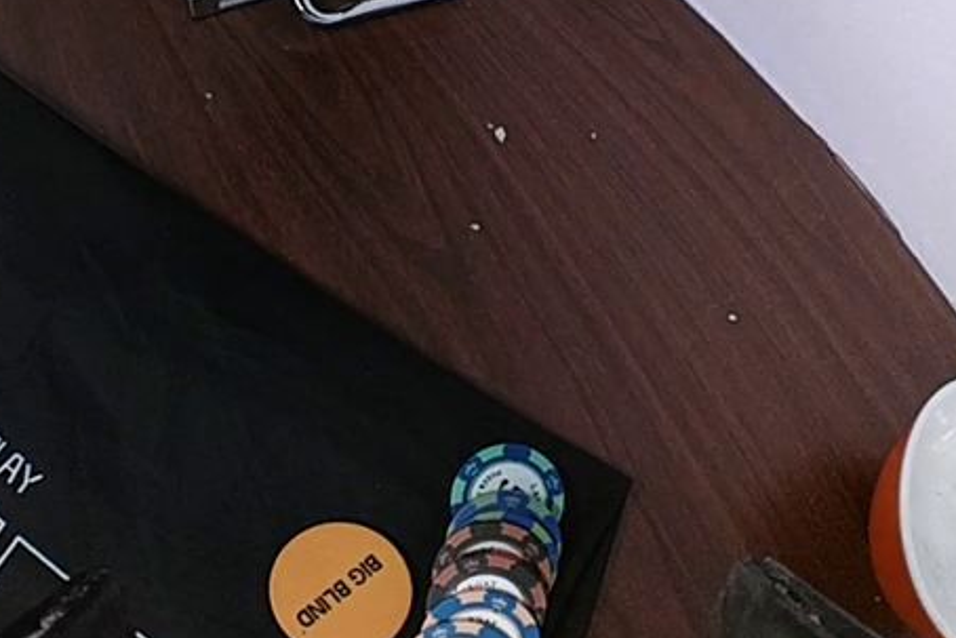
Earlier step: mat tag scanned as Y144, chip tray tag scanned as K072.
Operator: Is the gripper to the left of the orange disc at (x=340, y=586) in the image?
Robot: no
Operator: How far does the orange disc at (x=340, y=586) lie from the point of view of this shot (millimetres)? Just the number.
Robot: 223
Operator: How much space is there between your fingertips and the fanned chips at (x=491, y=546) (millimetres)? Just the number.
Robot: 142
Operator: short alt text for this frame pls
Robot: Poker mat corner on a table
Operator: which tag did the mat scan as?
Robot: The mat tag scanned as Y144.
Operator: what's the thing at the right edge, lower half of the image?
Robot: An orange cup or bowl with a white interior
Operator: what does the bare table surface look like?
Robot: It has a dark reddish-brown wood grain with a few pale specks on it.
